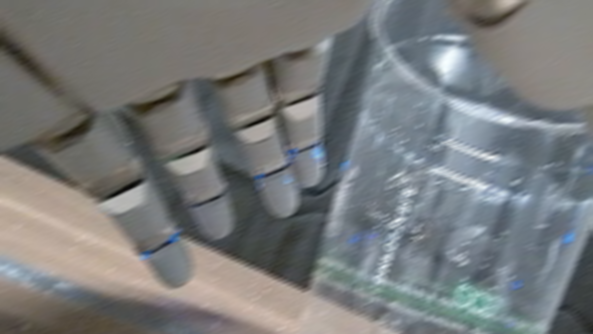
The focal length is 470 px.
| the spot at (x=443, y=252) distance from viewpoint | 11.3 cm. |
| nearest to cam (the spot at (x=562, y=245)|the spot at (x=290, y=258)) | The spot at (x=562, y=245). |
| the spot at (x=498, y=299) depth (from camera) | 11.2 cm. |
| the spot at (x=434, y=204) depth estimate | 11.5 cm. |
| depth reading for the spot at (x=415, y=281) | 11.5 cm. |
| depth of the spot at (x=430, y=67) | 12.4 cm. |
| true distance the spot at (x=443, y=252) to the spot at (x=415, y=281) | 1.0 cm. |
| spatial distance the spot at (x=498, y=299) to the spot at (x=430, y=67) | 5.7 cm. |
